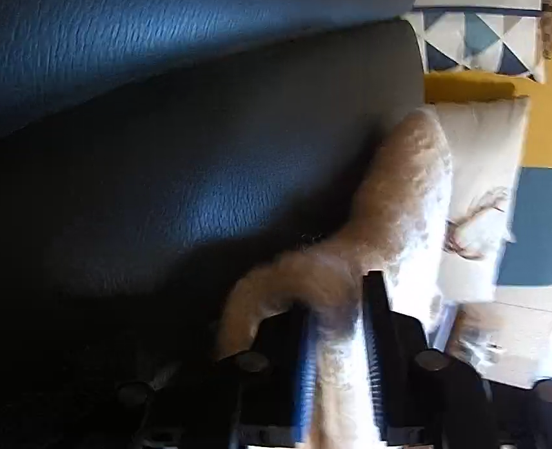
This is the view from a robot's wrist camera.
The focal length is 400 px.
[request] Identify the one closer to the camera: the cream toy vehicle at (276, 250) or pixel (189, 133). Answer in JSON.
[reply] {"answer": null}
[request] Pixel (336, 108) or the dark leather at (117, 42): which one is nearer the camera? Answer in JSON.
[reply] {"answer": "dark leather at (117, 42)"}
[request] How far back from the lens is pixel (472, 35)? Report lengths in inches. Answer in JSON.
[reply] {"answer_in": 20}
